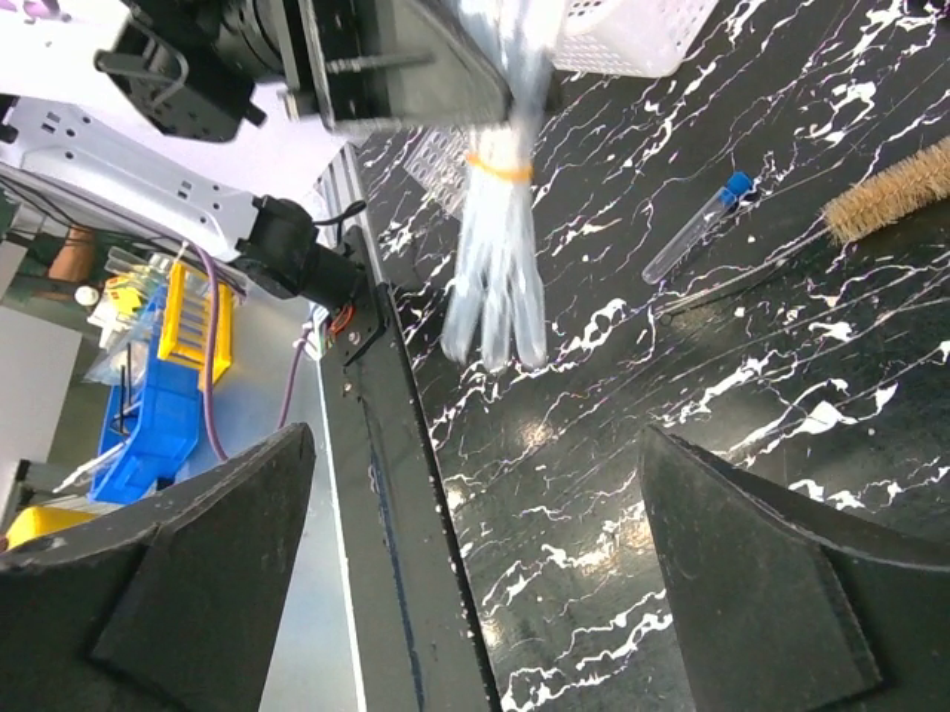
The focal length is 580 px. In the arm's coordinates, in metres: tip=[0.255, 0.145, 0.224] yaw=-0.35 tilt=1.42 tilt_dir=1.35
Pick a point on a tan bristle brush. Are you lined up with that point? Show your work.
Tan bristle brush: at (915, 181)
Going straight down, the gripper lands at: (761, 555)
Gap right in the image ≈ 0.120 m
Gap up in the image ≈ 0.158 m
Image right, in the arm's axes = (cos(yaw), sin(yaw)) = (cos(-0.35), sin(-0.35)) = (0.939, -0.343)
Image up, in the arm's axes = (-sin(yaw), cos(yaw)) = (0.343, 0.939)
Move = gap right × image right + gap up × image up = 0.120 × (0.939, -0.343) + 0.158 × (0.343, 0.939) = (0.167, 0.107) m
New position = tip + move = (0.255, 0.145) + (0.167, 0.107) = (0.422, 0.252) m
Distance to move = √(0.167² + 0.107²) = 0.198 m
Lined up (within 0.02 m)? 0.198 ≥ 0.02, so no
